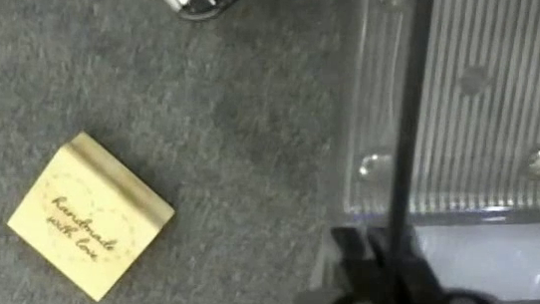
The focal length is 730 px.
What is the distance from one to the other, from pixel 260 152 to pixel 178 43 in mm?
55

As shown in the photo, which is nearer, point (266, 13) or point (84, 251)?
point (266, 13)

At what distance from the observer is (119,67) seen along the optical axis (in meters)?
0.30

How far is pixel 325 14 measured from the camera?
27.4 centimetres

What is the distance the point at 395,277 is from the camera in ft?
0.49

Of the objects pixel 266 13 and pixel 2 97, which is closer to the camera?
pixel 266 13

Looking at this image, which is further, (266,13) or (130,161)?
(130,161)

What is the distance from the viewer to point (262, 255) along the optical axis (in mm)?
317

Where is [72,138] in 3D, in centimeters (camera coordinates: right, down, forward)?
(-8.7, -0.6, 32.0)

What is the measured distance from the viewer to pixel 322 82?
28.4cm

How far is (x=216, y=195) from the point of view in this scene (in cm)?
31.3

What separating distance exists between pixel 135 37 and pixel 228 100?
45 millimetres

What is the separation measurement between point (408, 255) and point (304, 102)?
0.14m

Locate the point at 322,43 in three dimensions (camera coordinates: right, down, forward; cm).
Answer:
(1.9, -4.1, 27.9)

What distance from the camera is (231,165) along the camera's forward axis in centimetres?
30.6

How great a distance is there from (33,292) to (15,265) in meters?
0.02

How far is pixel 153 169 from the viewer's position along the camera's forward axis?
0.32 m
